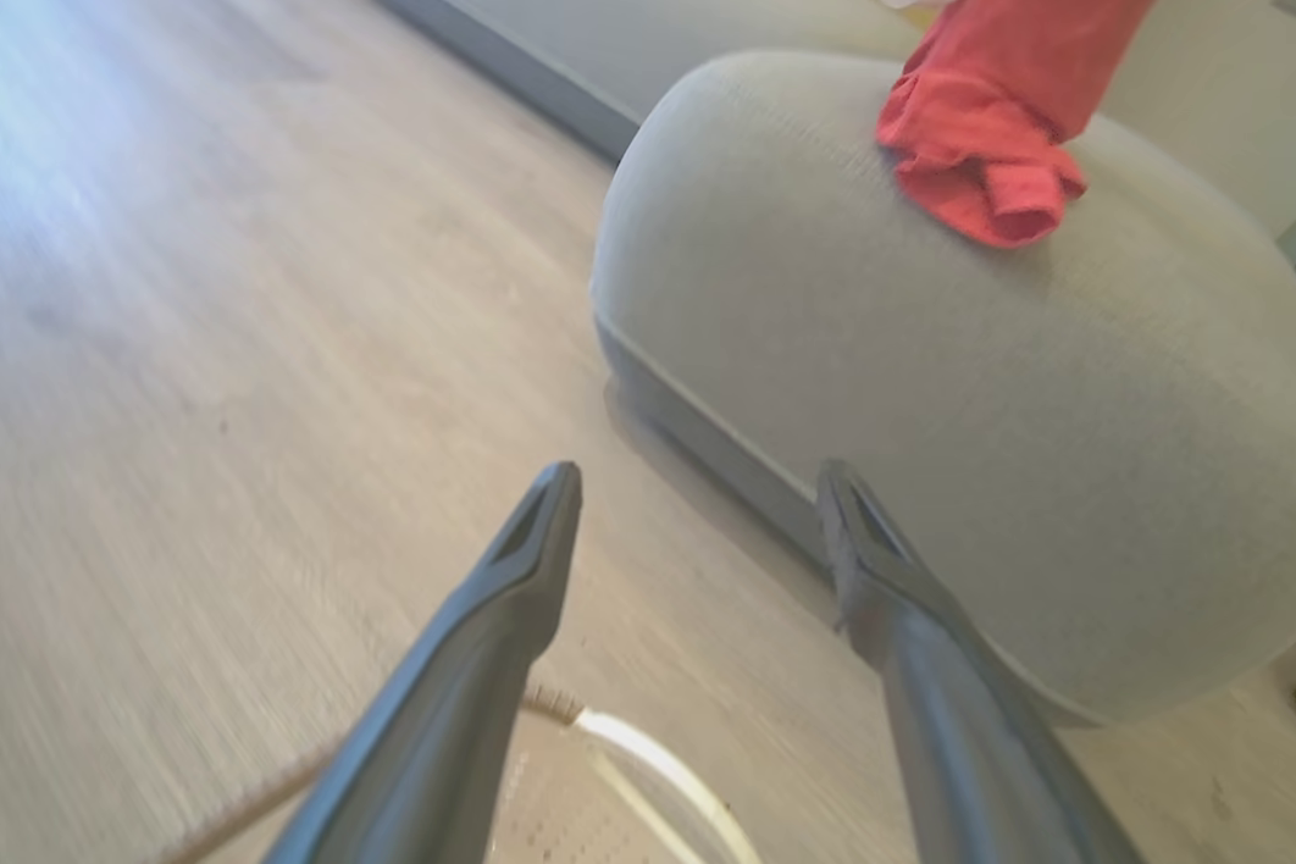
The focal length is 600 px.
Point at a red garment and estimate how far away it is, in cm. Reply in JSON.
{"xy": [998, 90], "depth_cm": 35.4}
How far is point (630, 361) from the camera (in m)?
0.543
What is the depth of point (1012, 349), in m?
0.356
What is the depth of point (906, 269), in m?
0.375
